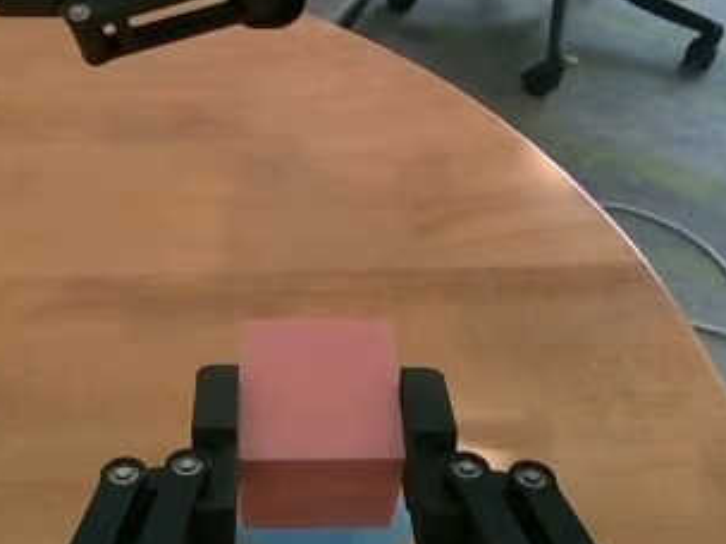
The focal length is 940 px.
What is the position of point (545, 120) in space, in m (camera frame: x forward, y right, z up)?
(1.664, 0.318, 0.268)

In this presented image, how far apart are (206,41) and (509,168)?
15.6 cm

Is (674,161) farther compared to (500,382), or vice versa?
(674,161)

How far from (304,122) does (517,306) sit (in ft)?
0.41

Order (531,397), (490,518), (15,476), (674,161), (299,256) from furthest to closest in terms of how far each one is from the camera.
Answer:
(674,161), (299,256), (531,397), (15,476), (490,518)

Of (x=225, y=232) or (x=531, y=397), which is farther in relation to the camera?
(x=225, y=232)

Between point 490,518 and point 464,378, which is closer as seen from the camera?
point 490,518

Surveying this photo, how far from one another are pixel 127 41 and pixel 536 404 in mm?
182

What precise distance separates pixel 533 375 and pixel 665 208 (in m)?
1.29

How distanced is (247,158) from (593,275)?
14.2 cm

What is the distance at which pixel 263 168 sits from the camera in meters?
0.38

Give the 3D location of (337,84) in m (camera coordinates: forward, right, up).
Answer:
(0.424, -0.011, 0.086)

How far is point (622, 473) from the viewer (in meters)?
0.30

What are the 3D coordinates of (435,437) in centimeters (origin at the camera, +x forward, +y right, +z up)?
(16.3, 1.2, -2.7)

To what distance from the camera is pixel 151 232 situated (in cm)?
34.8

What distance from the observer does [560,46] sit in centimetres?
170.7

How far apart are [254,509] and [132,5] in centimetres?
10.8

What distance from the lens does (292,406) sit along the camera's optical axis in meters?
0.17

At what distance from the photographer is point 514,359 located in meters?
0.33

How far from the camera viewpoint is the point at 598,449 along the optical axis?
1.012 feet

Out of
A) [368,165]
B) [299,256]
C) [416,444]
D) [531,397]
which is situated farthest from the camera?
[368,165]

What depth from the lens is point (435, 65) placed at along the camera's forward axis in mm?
1744

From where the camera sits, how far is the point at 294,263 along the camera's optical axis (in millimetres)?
346
